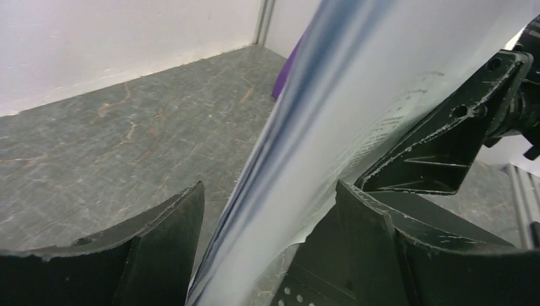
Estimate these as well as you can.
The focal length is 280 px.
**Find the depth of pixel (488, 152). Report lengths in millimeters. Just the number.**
659

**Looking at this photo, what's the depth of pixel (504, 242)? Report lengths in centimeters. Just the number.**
43.7

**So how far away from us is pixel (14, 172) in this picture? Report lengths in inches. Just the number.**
12.2

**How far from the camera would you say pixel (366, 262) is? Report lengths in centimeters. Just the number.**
10.3

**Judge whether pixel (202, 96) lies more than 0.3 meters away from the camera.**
Yep

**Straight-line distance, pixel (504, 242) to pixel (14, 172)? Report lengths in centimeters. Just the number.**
68.3

